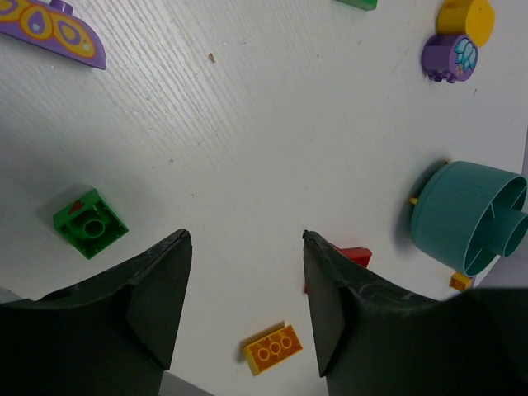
1. Starting your eye at the dark green brick at (87, 223) in the image and moving it to the yellow-orange lego at (274, 348), does your gaze move left or right? Format: JSON
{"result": "right"}
2. Using column numbers that increase to the right, is the column of the dark green brick at (87, 223) the bigger number compared with the yellow-orange lego at (274, 348)? Format: JSON
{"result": "no"}
3. Sweeping upward from the bottom border of the picture, would the yellow-orange lego at (274, 348) be reached before the dark green brick at (87, 223)? Format: JSON
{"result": "yes"}
4. With one ping from a sonar on the camera, would it pick up the echo off the dark green brick at (87, 223) after the one off the yellow-orange lego at (274, 348)? Format: JSON
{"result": "no"}
5. A list sorted from nearest to farthest from the camera puts the dark green brick at (87, 223) before the yellow-orange lego at (274, 348). Is that order wrong or correct? Format: JSON
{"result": "correct"}
